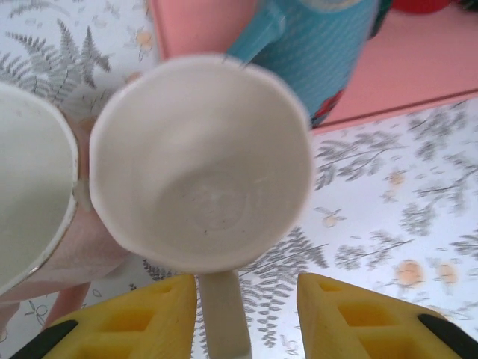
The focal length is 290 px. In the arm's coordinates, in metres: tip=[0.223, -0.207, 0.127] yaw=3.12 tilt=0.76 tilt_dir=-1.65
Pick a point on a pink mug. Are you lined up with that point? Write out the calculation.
Pink mug: at (58, 247)
Spot straight below the gripper: (245, 285)
Gap right in the picture ≈ -0.065 m
Gap up in the picture ≈ 0.013 m
Picture right, in the arm's axes = (cos(yaw), sin(yaw)) = (cos(3.12), sin(3.12)) = (-1.000, 0.022)
Picture up, in the arm's axes = (-sin(yaw), cos(yaw)) = (-0.022, -1.000)
Move = gap right × picture right + gap up × picture up = -0.065 × (-1.000, 0.022) + 0.013 × (-0.022, -1.000) = (0.065, -0.014) m
Target = tip + move = (0.223, -0.207) + (0.065, -0.014) = (0.288, -0.221) m
Length of the move = √(0.065² + (-0.014)²) = 0.066 m
Lined up (within 0.02 m)? 0.066 ≥ 0.02, so no
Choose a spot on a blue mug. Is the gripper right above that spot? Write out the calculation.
Blue mug: at (309, 41)
Spot straight below the gripper: (245, 285)
Gap right in the picture ≈ 0.035 m
Gap up in the picture ≈ 0.115 m
Picture right, in the arm's axes = (cos(yaw), sin(yaw)) = (cos(3.12), sin(3.12)) = (-1.000, 0.022)
Picture up, in the arm's axes = (-sin(yaw), cos(yaw)) = (-0.022, -1.000)
Move = gap right × picture right + gap up × picture up = 0.035 × (-1.000, 0.022) + 0.115 × (-0.022, -1.000) = (-0.038, -0.114) m
Target = tip + move = (0.223, -0.207) + (-0.038, -0.114) = (0.185, -0.321) m
Length of the move = √((-0.038)² + (-0.114)²) = 0.120 m
Lined up (within 0.02 m)? 0.120 ≥ 0.02, so no
